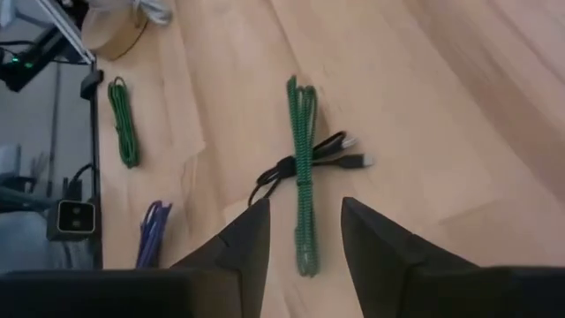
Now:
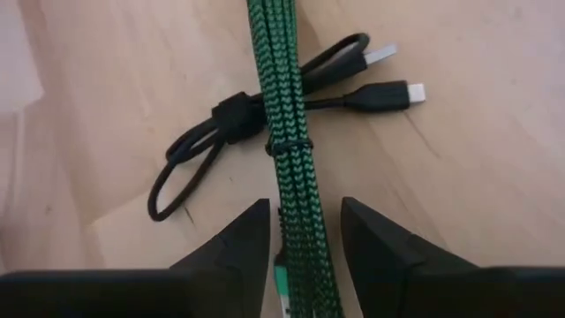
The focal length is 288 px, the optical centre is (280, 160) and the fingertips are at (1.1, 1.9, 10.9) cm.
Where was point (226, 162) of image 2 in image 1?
[282, 186]
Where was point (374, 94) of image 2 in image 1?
[348, 160]
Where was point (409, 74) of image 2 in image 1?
[367, 150]
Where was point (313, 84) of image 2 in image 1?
[321, 155]
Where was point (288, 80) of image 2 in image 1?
[304, 152]
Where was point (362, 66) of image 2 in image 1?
[341, 148]
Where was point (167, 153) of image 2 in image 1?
[257, 180]
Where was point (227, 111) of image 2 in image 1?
[283, 164]
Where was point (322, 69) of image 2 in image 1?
[324, 147]
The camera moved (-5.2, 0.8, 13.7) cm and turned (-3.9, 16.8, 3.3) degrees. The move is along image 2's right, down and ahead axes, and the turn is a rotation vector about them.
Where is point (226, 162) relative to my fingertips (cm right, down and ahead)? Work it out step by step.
In image 1: (282, 186)
Lens distortion: small
Corrected for the turn = (282, 186) rotated by (3.9, -16.8, -3.3) degrees = (196, 169)
Disparity in x = 196 - 226 = -30 px
Pixels from centre = 196 - 280 = -84 px
Depth = (focal length * move right - pixels from centre * move ahead) / disparity = (288 * (-5.2) - (-84) * 13.7) / (-30) = (-1497.6 - (-1150.8)) / (-30) = -346.8 / (-30) = 11.6 cm
Right of the camera = (x - centre x) * depth / focal length = (226 - 280) * 11.6 / 288 = -2.2 cm
Down from the camera = (y - centre y) * depth / focal length = (162 - 160) * 11.6 / 288 = 0.1 cm
From the fingertips = (right, down, depth) - fingertips = (-2.2, 0.1, 11.6) - (1.1, 1.9, 10.9) = (-3.3, -1.8, 0.7) cm
Between the fingers? maybe
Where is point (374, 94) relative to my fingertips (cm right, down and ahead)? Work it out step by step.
In image 1: (348, 160)
Lens distortion: small
Corrected for the turn = (348, 160) rotated by (3.9, -16.8, -3.3) degrees = (262, 139)
Disparity in x = 262 - 374 = -112 px
Pixels from centre = 262 - 280 = -18 px
Depth = (focal length * move right - pixels from centre * move ahead) / disparity = (288 * (-5.2) - (-18) * 13.7) / (-112) = (-1497.6 - (-246.6)) / (-112) = -1251 / (-112) = 11.2 cm
Right of the camera = (x - centre x) * depth / focal length = (374 - 280) * 11.2 / 288 = 3.7 cm
Down from the camera = (y - centre y) * depth / focal length = (94 - 160) * 11.2 / 288 = -2.6 cm
From the fingertips = (right, down, depth) - fingertips = (3.7, -2.6, 11.2) - (1.1, 1.9, 10.9) = (2.6, -4.5, 0.3) cm
Between the fingers? no
